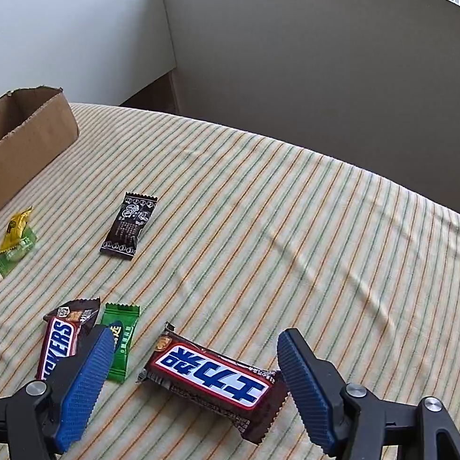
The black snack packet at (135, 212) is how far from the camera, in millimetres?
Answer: About 209 mm.
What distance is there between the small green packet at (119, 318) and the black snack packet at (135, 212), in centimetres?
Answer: 7.9 cm
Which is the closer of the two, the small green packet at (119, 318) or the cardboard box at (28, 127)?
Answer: The small green packet sits closer.
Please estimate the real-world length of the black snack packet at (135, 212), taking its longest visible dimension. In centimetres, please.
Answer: My estimate is 5.1 cm.
